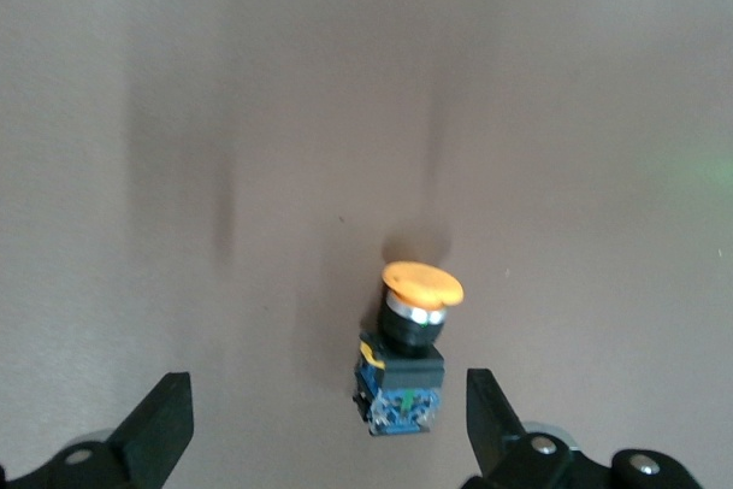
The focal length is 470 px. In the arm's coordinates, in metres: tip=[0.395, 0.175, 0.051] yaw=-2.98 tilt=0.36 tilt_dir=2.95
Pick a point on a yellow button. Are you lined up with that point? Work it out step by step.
Yellow button: at (420, 284)
Where the gripper would land: (295, 309)
Offset right in the picture ≈ 0.055 m
Offset up in the picture ≈ 0.013 m
Picture right, in the arm's axes = (cos(yaw), sin(yaw)) = (cos(-2.98), sin(-2.98)) = (-0.987, -0.161)
Picture up, in the arm's axes = (-sin(yaw), cos(yaw)) = (0.161, -0.987)
Move = offset right · picture right + offset up · picture up = 0.055 · (-0.987, -0.161) + 0.013 · (0.161, -0.987) = (-0.052, -0.022) m
Target = tip + move = (0.395, 0.175) + (-0.052, -0.022) = (0.343, 0.153) m
Length of the move = √((-0.052)² + (-0.022)²) = 0.056 m
Lined up (within 0.02 m)? 0.056 ≥ 0.02, so no
